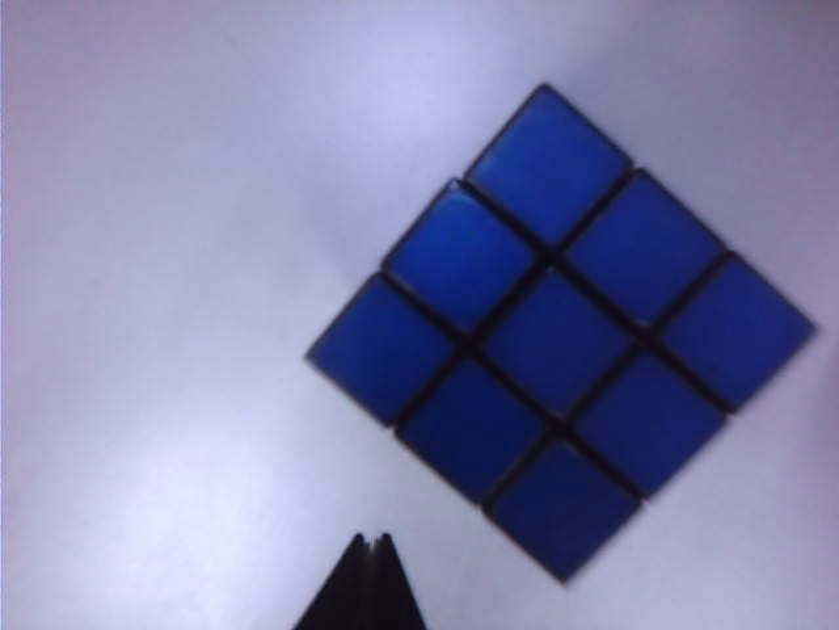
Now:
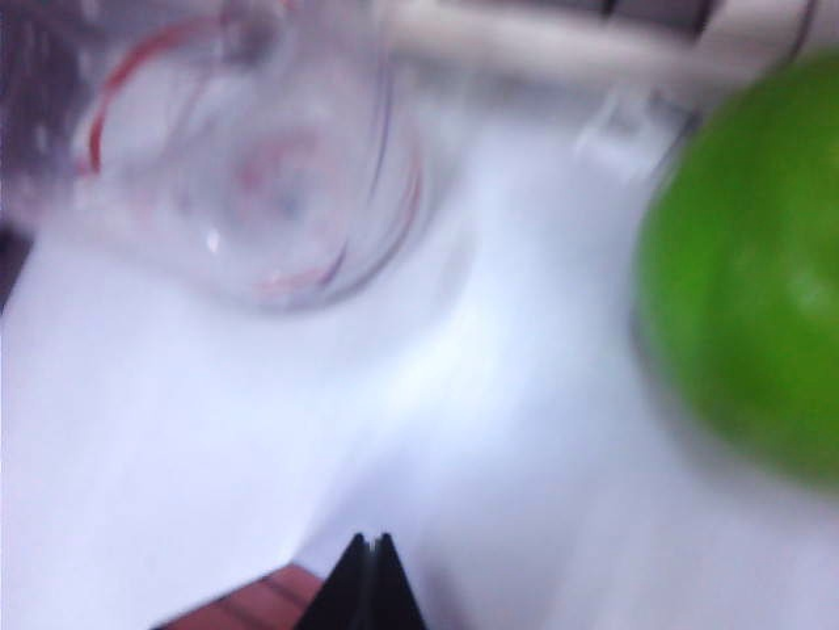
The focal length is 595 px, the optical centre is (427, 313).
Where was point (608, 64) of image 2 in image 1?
out of view
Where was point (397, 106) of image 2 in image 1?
out of view
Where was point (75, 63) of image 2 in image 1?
out of view
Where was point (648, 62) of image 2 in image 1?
out of view
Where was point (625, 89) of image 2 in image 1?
out of view
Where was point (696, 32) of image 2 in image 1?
out of view
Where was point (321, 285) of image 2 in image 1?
out of view
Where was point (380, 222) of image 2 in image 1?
out of view
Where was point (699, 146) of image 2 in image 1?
out of view
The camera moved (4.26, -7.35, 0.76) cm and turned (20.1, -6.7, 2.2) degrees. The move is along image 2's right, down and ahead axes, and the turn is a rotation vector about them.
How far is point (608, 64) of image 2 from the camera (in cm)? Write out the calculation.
In image 1: out of view, so can't triangulate
Estimated depth ≈ 13.0 cm
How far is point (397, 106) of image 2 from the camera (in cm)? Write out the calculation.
In image 1: out of view, so can't triangulate
Estimated depth ≈ 16.0 cm
